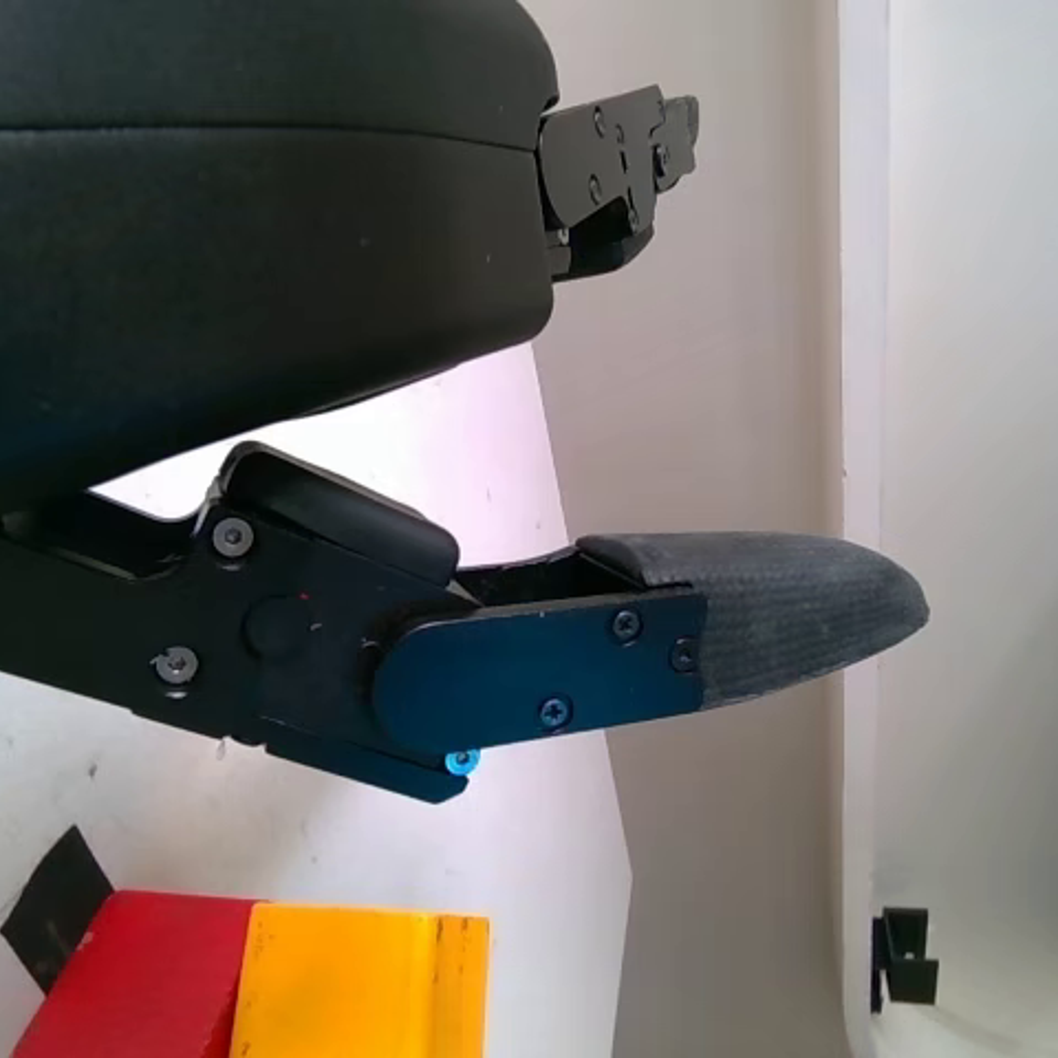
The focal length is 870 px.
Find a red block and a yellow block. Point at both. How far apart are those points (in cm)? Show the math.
Red block: pixel (144, 990), depth ≈ 16.5 cm
Yellow block: pixel (340, 981), depth ≈ 15.9 cm
Difference in the image plane ≈ 3.9 cm
Depth difference = 16.5 − 15.9 = 0.6 cm
Distance = √(difference in the image plane² + depth difference²) = √(3.9² + 0.6²) = 3.9 cm
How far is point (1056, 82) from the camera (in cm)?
44.5
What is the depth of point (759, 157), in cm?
49.6
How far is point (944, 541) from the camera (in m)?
0.577
